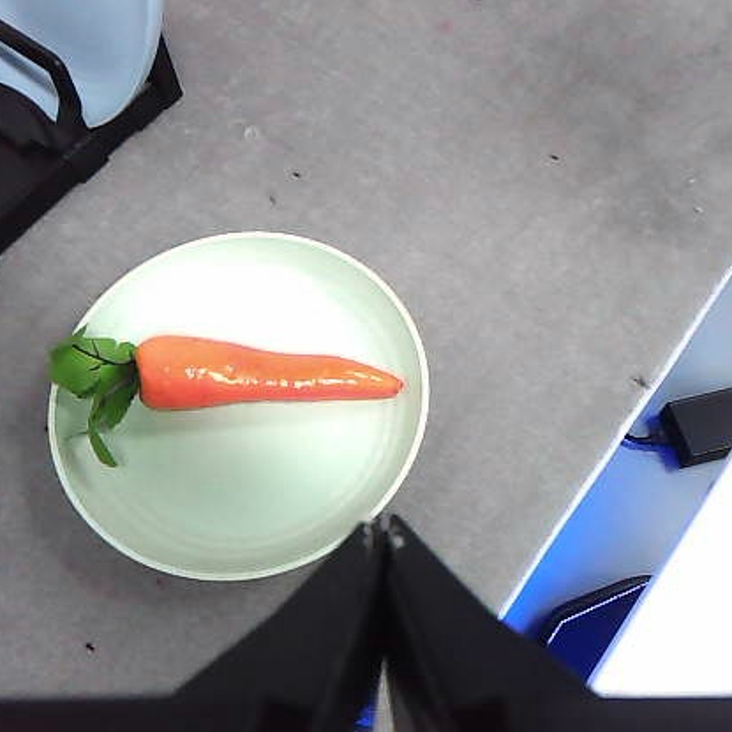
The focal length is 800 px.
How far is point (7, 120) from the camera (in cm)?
51.5
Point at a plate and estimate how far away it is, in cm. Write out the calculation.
Location: (249, 489)
Endpoints: (173, 571), (309, 240)
Size in pixels = sqrt((309 - 173)^2 + (571 - 240)^2) = 358 px
Real size ≈ 19.5 cm
Depth = focal length * real size / size in pixels = 800 * 19.5 / 358 = 43.6 cm
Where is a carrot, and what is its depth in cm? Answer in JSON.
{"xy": [179, 371], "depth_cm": 41.4}
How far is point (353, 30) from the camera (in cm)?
56.3
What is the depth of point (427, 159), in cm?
51.6
